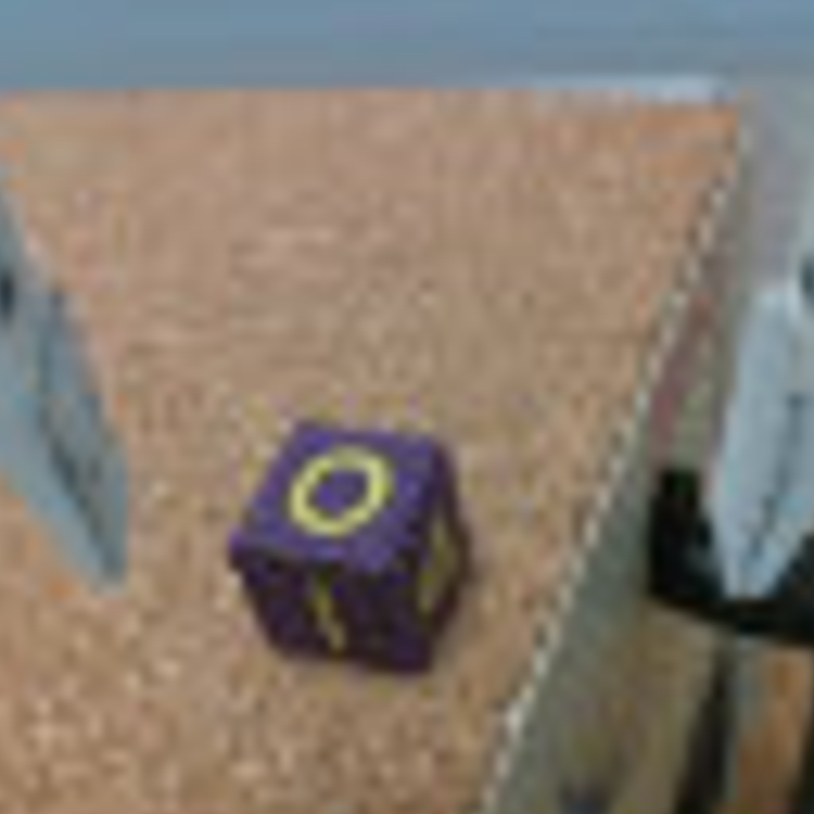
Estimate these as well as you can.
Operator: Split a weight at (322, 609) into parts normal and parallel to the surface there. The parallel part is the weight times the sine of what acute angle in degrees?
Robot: 90°
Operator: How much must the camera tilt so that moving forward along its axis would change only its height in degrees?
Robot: 49°
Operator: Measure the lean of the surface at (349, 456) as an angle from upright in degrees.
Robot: 89°
